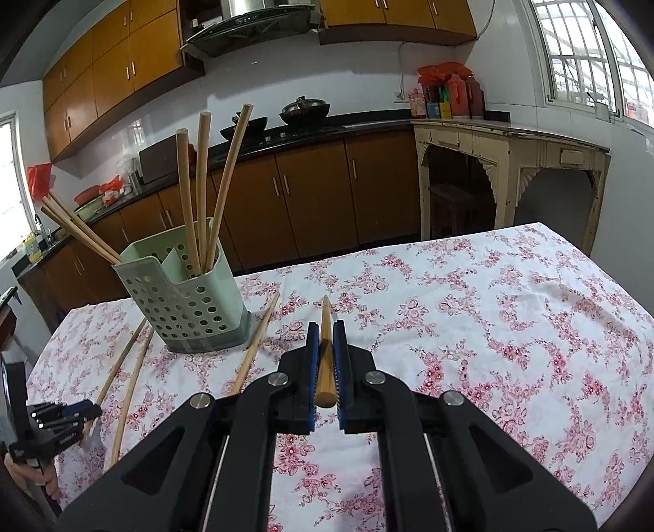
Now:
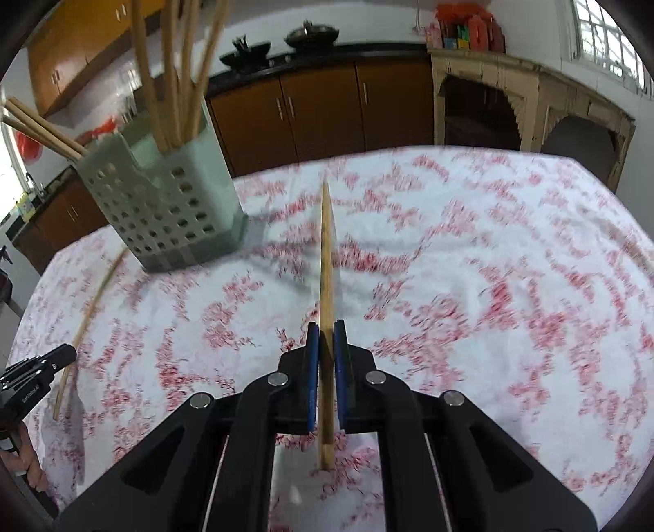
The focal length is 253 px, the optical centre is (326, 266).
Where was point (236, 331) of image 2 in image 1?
hidden
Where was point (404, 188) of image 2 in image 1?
[371, 290]
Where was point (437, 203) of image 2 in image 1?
[396, 301]
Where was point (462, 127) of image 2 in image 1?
[445, 196]
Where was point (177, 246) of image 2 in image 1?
[198, 337]
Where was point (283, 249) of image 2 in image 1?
[277, 344]
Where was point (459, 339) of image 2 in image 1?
hidden
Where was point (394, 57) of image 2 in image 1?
[380, 131]
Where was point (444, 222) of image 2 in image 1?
[398, 319]
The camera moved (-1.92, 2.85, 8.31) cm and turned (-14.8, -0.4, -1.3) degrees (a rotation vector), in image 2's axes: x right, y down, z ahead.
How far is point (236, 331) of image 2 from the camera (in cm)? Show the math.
Same point in image 1: hidden, so can't triangulate
Depth ≈ 16.1 cm
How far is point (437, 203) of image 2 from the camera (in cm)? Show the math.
Same point in image 1: (396, 301)
Lens distortion: too large to triangulate
Depth ≈ 22.6 cm
